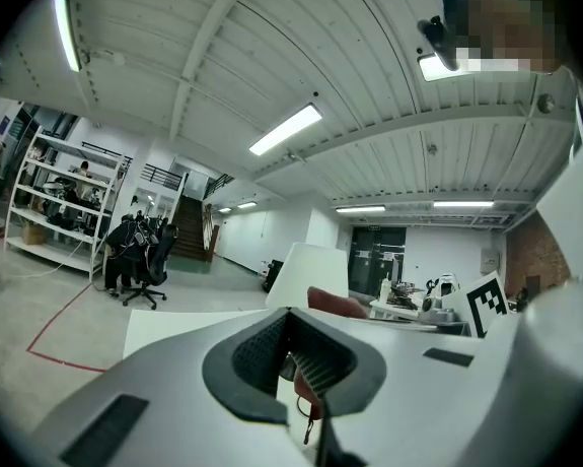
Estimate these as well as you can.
**Length of the straight line joining the spot at pixel (157, 293) and the spot at pixel (263, 203) in meters? Roughly is fine.**
Close to 4.0 m.

**What distance separates the spot at pixel (263, 203) from the camera in meters? Roughly is fine.**
It's about 5.1 m away.

**How far does the spot at pixel (361, 105) lie from the point of view of this shot in meters? Roughly is fine.**
Roughly 1.4 m from the viewpoint.

